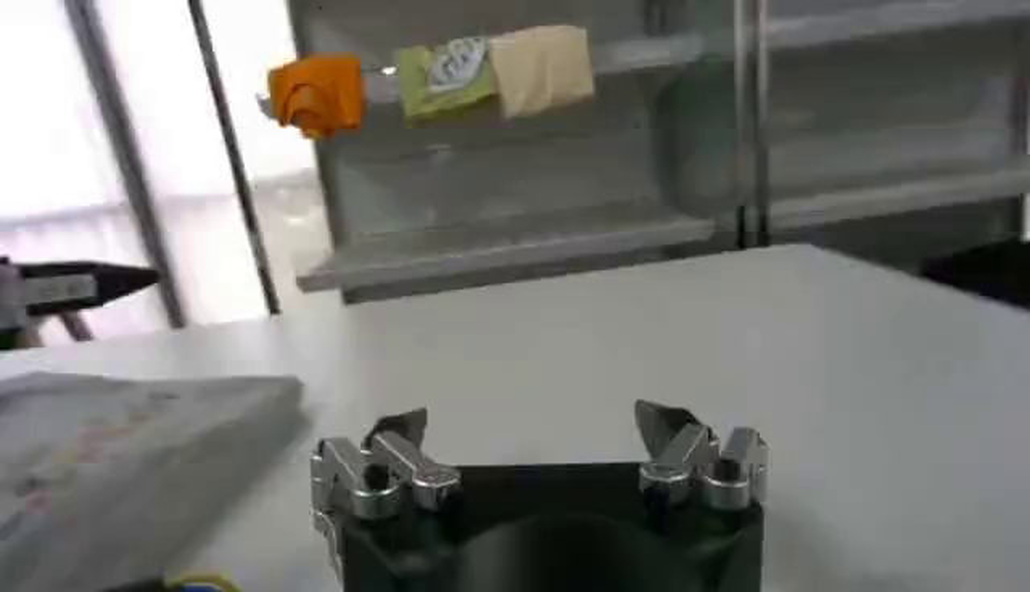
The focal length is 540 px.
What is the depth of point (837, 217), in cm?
115.9
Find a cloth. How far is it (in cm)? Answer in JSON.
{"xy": [541, 53], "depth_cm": 104.5}
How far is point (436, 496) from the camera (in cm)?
13.3
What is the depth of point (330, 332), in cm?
52.8
